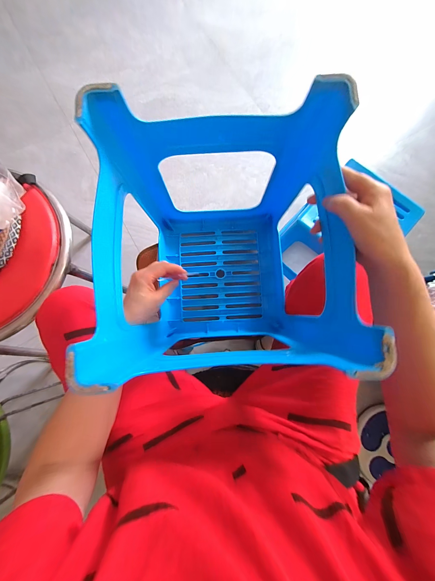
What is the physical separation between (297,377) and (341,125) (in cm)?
38.0

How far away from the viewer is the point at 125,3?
1.200m

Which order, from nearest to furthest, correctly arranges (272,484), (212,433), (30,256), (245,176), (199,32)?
(272,484), (212,433), (30,256), (245,176), (199,32)

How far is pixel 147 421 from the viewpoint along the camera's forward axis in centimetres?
39.2

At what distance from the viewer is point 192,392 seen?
46.6cm

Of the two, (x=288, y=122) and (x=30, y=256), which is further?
(x=30, y=256)

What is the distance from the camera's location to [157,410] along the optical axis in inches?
15.80

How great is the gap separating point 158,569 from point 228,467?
0.403ft

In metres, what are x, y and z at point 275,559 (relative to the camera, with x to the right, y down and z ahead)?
(0.046, 0.214, 0.178)

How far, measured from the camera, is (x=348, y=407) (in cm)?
38.7

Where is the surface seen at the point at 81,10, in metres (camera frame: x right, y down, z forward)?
(-0.710, -1.464, 1.175)

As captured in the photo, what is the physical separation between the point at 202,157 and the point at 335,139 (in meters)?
0.844

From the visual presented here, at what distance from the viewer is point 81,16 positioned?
1.161 m

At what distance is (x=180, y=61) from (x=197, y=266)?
1201 mm

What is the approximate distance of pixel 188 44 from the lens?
1.112 m

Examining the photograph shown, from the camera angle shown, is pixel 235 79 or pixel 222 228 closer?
pixel 222 228

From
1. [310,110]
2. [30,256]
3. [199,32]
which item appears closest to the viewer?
[310,110]

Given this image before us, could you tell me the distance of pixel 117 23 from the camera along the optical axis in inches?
45.37

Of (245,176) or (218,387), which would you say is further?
(245,176)

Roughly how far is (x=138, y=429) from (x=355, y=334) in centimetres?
37.3

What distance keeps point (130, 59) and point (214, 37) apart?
0.431 metres

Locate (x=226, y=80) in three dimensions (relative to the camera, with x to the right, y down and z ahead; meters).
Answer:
(0.041, -1.001, 1.073)

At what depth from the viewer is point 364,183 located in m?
0.275
